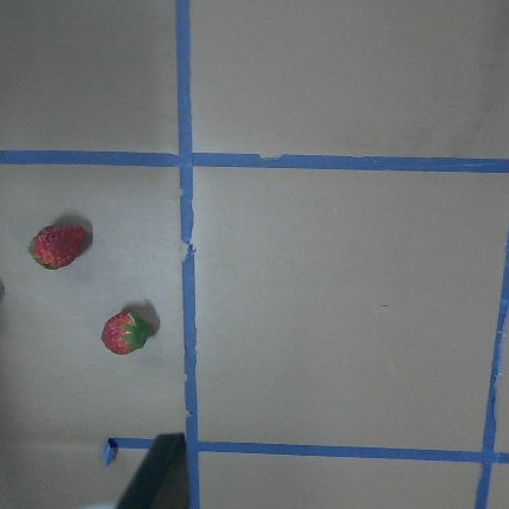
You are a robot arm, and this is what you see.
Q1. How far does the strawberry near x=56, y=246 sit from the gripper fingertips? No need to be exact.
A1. 0.30 m.

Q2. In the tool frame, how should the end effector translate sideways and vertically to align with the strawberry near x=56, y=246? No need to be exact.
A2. Left: 0.19 m and up: 0.03 m.

